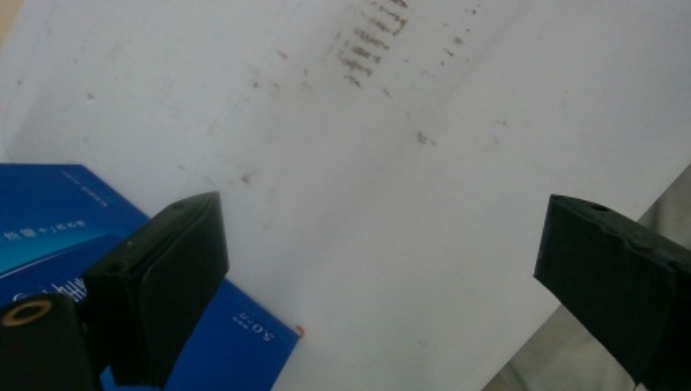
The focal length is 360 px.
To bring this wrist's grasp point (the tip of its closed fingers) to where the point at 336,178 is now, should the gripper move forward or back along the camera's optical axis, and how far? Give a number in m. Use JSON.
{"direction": "forward", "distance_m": 0.167}

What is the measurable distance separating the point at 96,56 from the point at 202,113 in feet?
0.348

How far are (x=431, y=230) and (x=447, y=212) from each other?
19 millimetres

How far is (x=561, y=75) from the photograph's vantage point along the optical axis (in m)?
0.253

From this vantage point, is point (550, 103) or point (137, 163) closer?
point (550, 103)

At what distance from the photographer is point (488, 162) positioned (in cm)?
26.5

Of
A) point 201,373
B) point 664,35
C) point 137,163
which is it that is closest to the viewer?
point 201,373

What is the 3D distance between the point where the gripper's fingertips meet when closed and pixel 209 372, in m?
0.169

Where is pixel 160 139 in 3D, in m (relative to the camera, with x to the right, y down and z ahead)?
(-0.156, -0.048, 0.297)

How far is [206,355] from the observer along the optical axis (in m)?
0.223

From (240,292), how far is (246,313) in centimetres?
2.4

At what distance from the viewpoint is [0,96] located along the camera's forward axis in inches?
12.33

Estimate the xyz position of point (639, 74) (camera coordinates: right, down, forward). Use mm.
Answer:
(206, -86, 246)

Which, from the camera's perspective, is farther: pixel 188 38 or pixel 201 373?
pixel 188 38

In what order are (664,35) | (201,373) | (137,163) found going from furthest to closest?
(137,163)
(664,35)
(201,373)

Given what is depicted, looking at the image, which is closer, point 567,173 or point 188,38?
point 567,173

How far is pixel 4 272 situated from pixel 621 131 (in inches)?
15.27

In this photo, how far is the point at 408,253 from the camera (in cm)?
28.0

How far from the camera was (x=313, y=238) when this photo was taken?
0.288 metres

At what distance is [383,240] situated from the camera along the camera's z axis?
0.923 ft

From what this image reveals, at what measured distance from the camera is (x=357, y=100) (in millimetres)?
272

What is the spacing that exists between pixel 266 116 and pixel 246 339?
0.170 m

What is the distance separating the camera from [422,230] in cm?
27.7

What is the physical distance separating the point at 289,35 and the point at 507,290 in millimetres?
262

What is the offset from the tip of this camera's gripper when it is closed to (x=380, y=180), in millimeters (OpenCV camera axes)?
(17, -20, 163)

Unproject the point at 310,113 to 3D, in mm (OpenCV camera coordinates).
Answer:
(-28, -65, 278)

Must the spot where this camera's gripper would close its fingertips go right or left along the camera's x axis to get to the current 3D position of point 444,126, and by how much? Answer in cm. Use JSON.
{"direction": "right", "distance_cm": 6.4}
